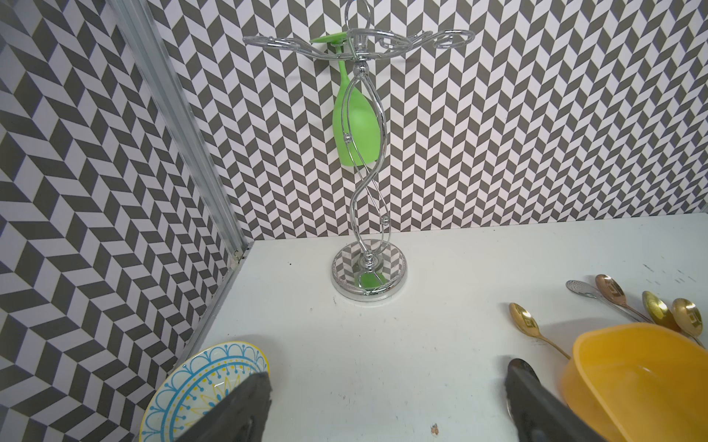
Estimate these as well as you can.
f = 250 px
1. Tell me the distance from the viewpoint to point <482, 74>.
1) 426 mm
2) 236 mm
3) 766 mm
1) 426 mm
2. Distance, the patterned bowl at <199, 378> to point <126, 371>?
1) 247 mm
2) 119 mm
2) 119 mm
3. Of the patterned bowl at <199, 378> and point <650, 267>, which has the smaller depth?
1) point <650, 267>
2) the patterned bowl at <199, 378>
2) the patterned bowl at <199, 378>
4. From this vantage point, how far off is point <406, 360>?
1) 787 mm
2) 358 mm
2) 358 mm
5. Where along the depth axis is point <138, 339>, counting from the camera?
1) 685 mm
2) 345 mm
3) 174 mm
2) 345 mm
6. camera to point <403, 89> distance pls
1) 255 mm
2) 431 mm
2) 431 mm
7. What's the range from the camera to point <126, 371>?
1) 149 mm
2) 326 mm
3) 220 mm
2) 326 mm
